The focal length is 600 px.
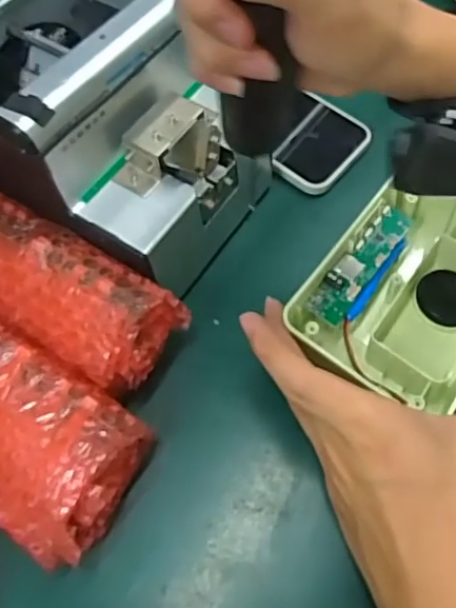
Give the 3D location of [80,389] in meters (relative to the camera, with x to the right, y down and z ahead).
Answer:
(-0.073, 0.039, 0.338)

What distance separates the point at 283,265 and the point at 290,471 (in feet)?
0.449

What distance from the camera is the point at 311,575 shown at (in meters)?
0.339

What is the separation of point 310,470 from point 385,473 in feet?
0.270

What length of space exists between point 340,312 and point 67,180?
17.6 cm

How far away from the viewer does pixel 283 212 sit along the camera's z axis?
17.08 inches

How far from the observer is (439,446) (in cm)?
29.4

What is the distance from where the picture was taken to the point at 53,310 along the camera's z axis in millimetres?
337

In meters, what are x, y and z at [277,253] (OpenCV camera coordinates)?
(0.036, -0.038, 0.432)

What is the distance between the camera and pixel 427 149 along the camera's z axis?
234mm

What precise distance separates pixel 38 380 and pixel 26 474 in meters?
0.043

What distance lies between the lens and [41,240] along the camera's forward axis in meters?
0.347

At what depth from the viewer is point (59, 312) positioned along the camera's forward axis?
0.335 m

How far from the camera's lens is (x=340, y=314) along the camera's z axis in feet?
1.206

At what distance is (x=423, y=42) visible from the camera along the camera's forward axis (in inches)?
8.66

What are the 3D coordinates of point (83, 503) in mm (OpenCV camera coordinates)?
(-65, 88, 323)

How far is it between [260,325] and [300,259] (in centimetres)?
12.8

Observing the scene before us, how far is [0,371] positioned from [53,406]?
0.035 m
